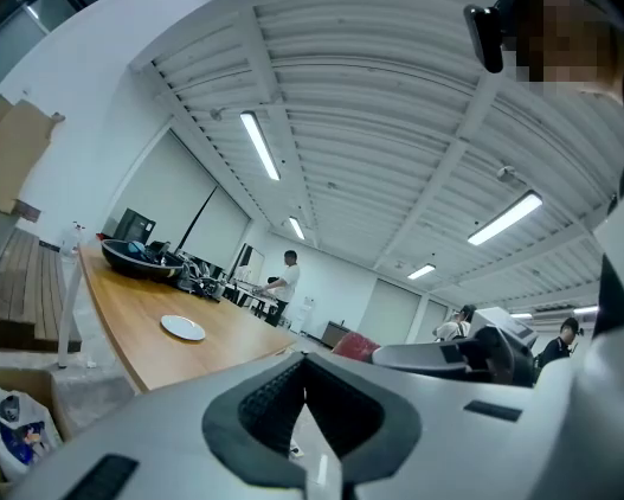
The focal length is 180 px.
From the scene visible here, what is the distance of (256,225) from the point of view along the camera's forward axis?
5.40 meters

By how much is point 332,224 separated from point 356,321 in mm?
2721

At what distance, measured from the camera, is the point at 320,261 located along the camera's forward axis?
5131 millimetres

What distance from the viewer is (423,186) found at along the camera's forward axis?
85.50 inches

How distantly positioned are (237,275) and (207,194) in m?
2.27

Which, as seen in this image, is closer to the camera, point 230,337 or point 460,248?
point 230,337

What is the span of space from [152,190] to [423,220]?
4.80m

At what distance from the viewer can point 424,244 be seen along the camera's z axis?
3.28m

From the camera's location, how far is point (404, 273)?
472.8 centimetres

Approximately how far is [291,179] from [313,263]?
254.8 centimetres

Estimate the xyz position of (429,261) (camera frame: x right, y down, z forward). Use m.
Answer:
(2.694, 0.224, 3.720)

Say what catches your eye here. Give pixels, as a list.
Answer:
- person (284,281)

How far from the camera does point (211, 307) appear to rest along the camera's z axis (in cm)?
89.7

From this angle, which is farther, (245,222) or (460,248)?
(245,222)

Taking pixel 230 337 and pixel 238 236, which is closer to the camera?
pixel 230 337

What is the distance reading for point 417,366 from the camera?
0.11 meters

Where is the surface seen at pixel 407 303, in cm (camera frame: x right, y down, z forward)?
(281.2, 153.4, 474.6)

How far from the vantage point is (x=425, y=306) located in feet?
15.29
